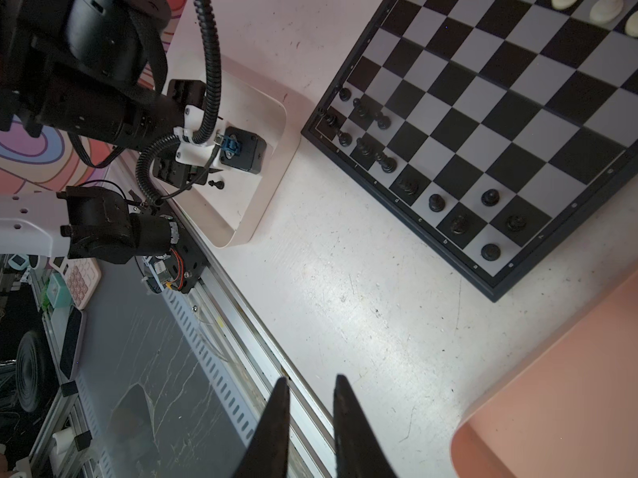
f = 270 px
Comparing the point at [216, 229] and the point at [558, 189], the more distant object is the point at [216, 229].
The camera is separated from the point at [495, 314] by 23.0cm.
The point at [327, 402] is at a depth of 30.0cm.
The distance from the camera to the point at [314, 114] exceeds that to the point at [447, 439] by 6.3cm.
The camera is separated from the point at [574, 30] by 20.1cm.
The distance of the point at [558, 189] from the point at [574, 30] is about 10.8cm.
